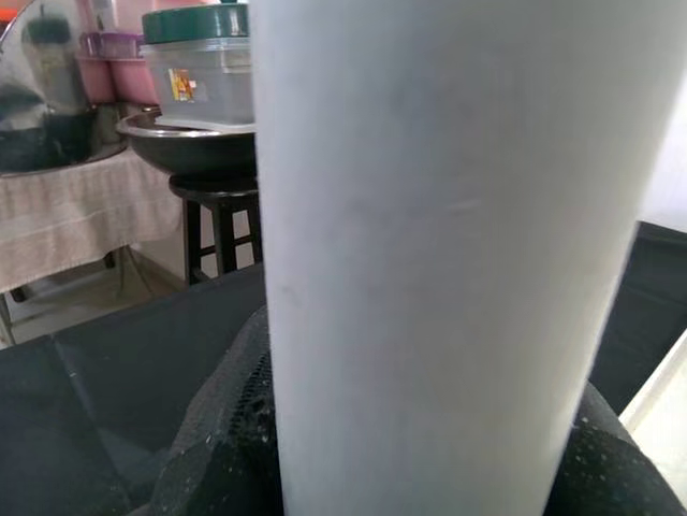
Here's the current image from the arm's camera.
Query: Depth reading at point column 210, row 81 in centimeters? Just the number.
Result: 58.2
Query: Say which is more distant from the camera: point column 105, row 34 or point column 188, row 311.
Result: point column 105, row 34
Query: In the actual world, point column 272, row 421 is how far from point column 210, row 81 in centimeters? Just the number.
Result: 60.4
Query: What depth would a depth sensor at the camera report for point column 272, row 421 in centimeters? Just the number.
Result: 6.0
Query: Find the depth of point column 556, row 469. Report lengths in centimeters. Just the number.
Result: 6.2
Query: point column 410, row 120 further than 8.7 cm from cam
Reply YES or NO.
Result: NO
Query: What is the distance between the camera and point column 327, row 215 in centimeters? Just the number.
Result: 5.0
